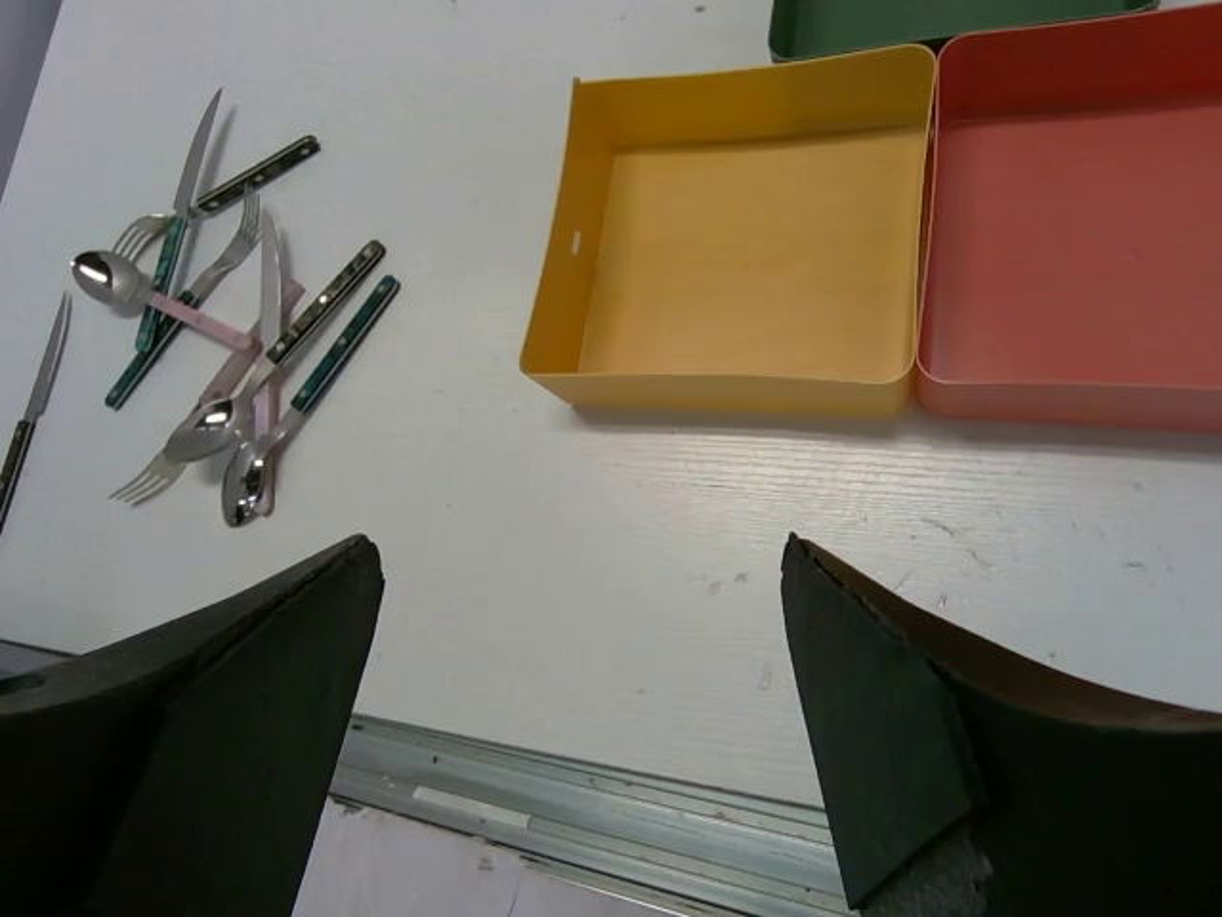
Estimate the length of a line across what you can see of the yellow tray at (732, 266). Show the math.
Actual span ≈ 18.6 cm
Opposite edges: (714, 408), (737, 70)
Span in pixels = √((737 − 714)² + (408 − 70)²) = 339 px
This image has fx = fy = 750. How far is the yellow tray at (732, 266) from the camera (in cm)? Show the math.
Distance from the camera = focal length × actual span ÷ span in pixels = 750 × 18.6 ÷ 339 = 41.2 cm
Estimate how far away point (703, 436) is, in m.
0.425
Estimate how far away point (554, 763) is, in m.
0.414
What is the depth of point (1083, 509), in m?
0.350
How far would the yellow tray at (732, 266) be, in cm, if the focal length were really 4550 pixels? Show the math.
Distance from the camera = focal length × actual span ÷ span in pixels = 4550 × 18.6 ÷ 339 = 249.6 cm
